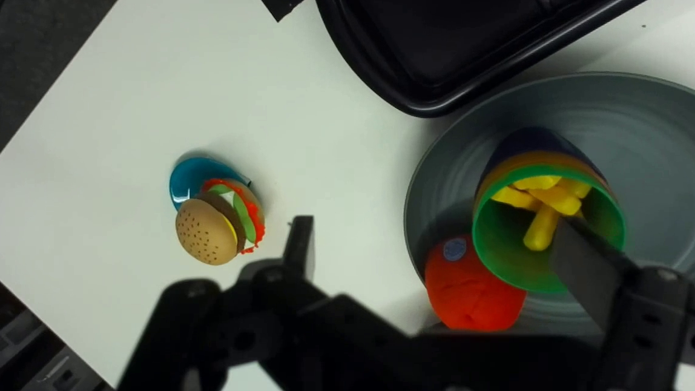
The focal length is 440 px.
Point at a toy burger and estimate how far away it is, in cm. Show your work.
Pixel: (206, 230)
Opposite edges: (178, 236), (259, 203)
Size in the image = √((259 − 178)² + (236 − 203)²) = 87 px
True size ≈ 7.9 cm
Depth = focal length × true size ÷ size in the image = 440 × 7.9 ÷ 87 = 40.0 cm
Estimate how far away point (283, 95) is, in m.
0.392
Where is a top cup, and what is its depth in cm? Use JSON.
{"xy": [511, 261], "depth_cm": 27.3}
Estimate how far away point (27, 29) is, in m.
1.508
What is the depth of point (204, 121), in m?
0.428
